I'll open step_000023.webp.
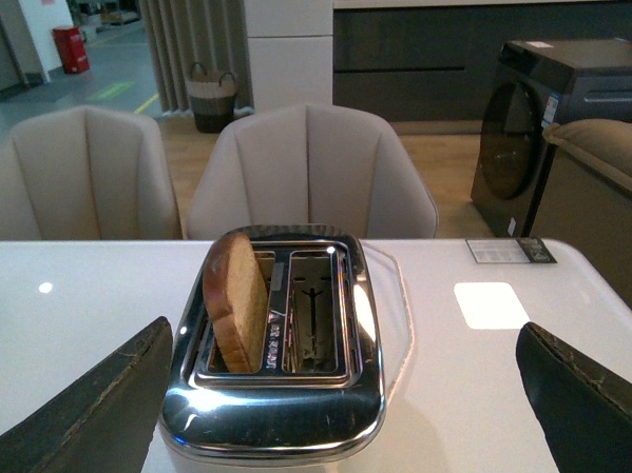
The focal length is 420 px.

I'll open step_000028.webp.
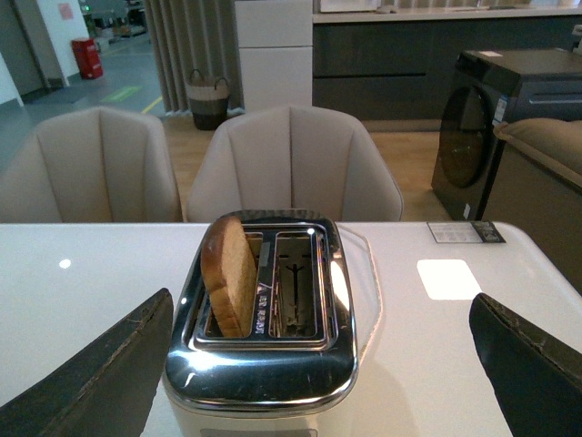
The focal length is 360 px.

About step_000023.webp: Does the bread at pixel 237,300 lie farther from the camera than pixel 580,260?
No.
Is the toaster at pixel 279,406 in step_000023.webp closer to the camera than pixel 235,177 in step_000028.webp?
Yes.
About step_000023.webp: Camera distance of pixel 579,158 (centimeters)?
144.3 centimeters.
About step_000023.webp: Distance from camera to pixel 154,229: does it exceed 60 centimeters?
Yes.
